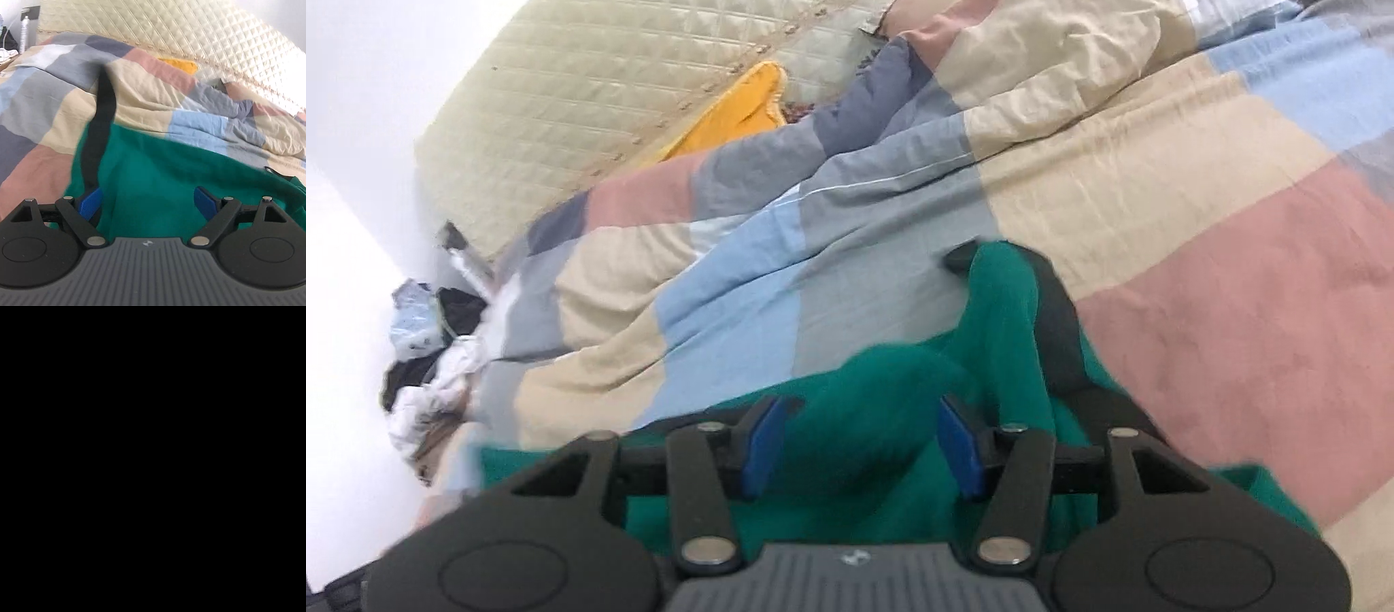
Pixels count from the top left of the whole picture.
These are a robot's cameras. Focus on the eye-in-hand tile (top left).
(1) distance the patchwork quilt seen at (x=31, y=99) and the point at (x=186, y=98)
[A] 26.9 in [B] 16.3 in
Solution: [B] 16.3 in
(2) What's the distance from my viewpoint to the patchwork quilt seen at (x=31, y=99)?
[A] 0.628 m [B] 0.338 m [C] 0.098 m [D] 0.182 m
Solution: [B] 0.338 m
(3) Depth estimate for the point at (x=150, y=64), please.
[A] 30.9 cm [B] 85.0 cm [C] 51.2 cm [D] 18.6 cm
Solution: [C] 51.2 cm
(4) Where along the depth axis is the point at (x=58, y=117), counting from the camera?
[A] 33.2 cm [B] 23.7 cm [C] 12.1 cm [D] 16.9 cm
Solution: [A] 33.2 cm
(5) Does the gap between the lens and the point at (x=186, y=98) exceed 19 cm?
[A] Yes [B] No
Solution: [A] Yes
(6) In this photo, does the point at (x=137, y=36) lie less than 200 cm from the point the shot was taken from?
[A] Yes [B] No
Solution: [A] Yes
